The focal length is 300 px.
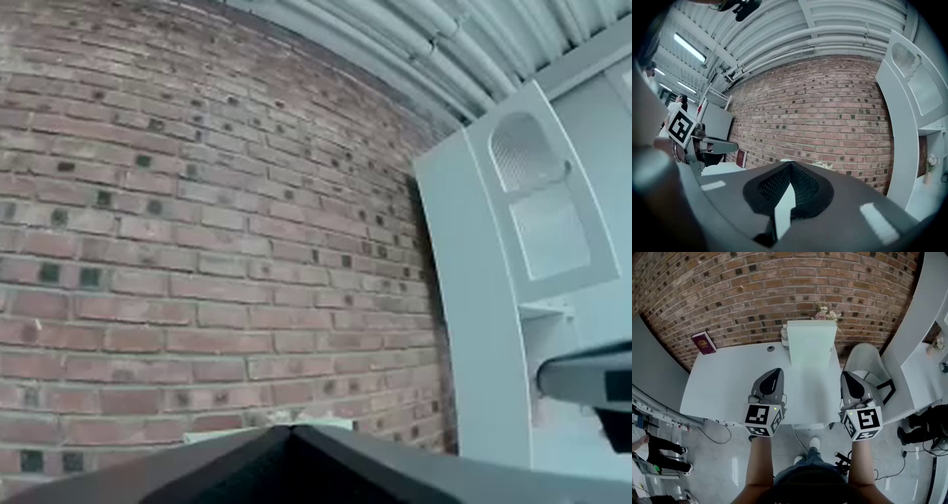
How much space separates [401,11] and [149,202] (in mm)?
1367

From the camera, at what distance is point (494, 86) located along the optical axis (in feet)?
5.06

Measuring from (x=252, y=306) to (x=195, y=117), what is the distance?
539mm

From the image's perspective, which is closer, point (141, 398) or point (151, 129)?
point (141, 398)

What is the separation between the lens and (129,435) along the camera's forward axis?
42.2 cm

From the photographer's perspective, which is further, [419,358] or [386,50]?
[386,50]

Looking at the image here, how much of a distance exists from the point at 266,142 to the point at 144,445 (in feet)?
2.70

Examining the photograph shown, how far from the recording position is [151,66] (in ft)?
2.35

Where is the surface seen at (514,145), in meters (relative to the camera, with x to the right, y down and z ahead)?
(0.674, -0.367, 0.911)

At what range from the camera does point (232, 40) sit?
3.120 ft

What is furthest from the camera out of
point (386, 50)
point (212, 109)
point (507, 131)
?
point (386, 50)

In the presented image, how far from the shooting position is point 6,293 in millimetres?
374

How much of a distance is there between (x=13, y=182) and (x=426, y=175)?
126.5 cm

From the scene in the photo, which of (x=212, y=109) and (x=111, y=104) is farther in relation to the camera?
(x=212, y=109)

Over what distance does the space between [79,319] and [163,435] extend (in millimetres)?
273

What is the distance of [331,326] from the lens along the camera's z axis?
765mm

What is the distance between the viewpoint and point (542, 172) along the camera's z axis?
0.83 metres

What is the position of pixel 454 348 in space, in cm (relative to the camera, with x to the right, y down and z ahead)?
(46.0, 31.2, 91.5)

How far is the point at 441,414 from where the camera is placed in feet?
2.96

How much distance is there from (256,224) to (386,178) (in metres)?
0.63

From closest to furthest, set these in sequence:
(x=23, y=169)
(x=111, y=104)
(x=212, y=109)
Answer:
(x=23, y=169) < (x=111, y=104) < (x=212, y=109)

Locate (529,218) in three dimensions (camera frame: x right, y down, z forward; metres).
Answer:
(0.668, -0.112, 0.843)

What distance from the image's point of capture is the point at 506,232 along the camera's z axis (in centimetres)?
84.9
